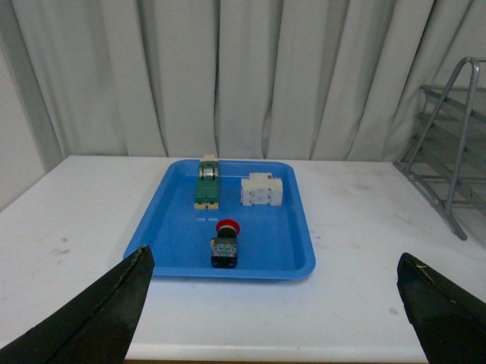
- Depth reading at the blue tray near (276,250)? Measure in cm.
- 47.2 cm
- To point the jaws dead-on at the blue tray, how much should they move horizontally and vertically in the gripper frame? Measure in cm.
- Right: 4.3 cm and down: 25.3 cm
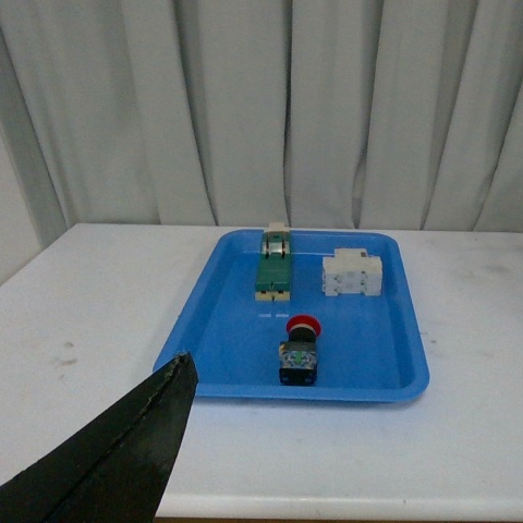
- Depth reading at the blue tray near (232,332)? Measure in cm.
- 50.8 cm
